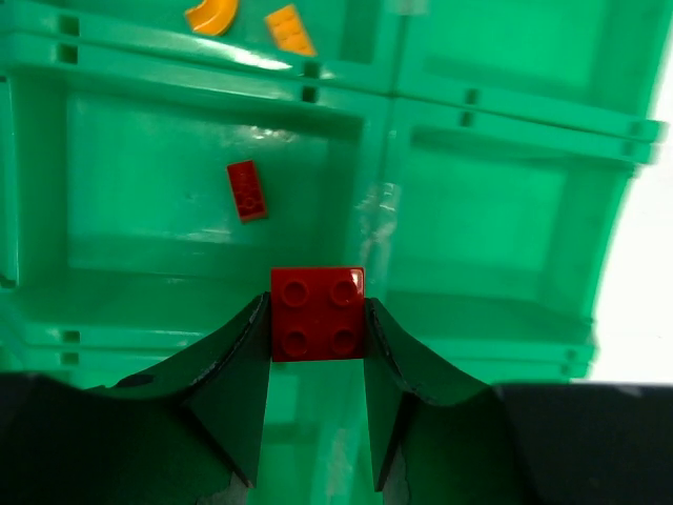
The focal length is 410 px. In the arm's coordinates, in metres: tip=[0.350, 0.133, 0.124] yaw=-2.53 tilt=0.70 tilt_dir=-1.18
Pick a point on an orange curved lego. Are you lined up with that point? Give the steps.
Orange curved lego: at (208, 18)
Where the gripper would land if it went straight down: (318, 304)
Offset right in the image: about -0.044 m
Offset up in the image: about 0.125 m
Image right, in the arm's axes = (cos(yaw), sin(yaw)) = (cos(-2.53), sin(-2.53)) = (-0.819, -0.574)
Image up, in the arm's axes = (-sin(yaw), cos(yaw)) = (0.574, -0.819)
Move = offset right * image right + offset up * image up = -0.044 * (-0.819, -0.574) + 0.125 * (0.574, -0.819) = (0.108, -0.077) m
Goal = tip + move = (0.350, 0.133) + (0.108, -0.077) = (0.458, 0.056) m
Length of the move = sqrt(0.108^2 + (-0.077)^2) = 0.133 m
Lined up (within 0.02 m)? 0.133 >= 0.02, so no
